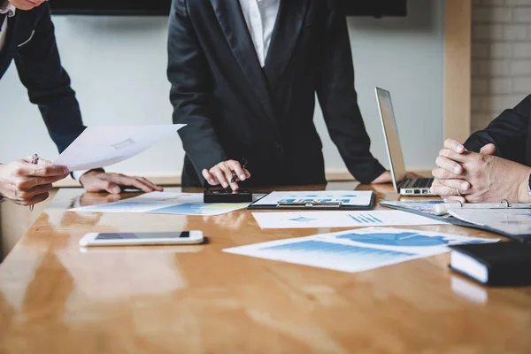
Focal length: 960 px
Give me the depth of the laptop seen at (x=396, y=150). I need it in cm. approx. 189.8 cm
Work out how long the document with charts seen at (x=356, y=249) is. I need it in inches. approx. 12.9 in
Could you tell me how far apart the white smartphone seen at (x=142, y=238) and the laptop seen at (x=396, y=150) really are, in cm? approx. 82.7 cm
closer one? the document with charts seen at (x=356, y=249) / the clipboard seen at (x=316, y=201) the document with charts
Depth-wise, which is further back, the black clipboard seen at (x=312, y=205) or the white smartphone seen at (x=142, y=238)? the black clipboard
